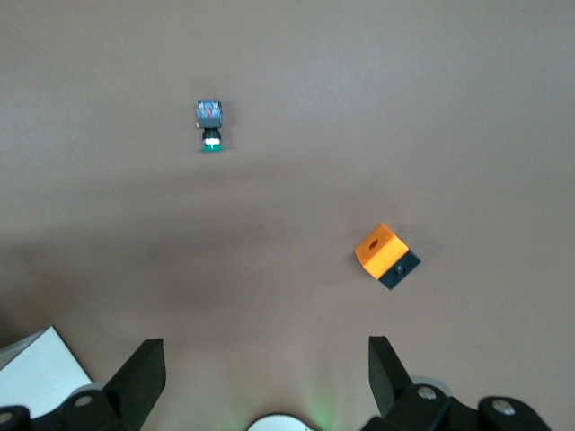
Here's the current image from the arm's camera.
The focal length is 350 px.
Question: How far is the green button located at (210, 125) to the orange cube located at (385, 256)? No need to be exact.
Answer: About 345 millimetres apart.

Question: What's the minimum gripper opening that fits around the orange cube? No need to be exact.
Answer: 92 millimetres

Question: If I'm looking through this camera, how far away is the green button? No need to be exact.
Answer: Roughly 542 millimetres.

